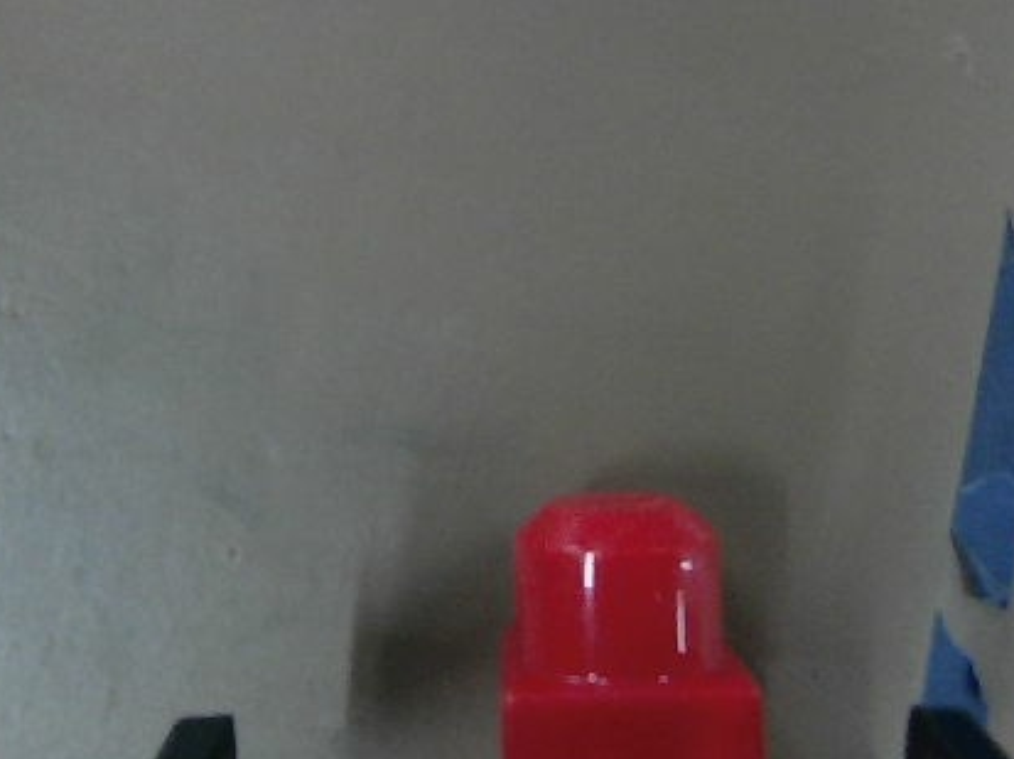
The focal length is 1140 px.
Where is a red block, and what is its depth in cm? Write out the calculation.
Position in the image: (632, 711)
Endpoints: (504, 707), (762, 707)
Apparent span = 762 - 504 = 258 px
True span ≈ 3.0 cm
Distance = focal length * true span / apparent span = 1140 * 3.0 / 258 = 13.3 cm
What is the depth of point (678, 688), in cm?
13.5
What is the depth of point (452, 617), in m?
0.17
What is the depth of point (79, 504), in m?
0.17
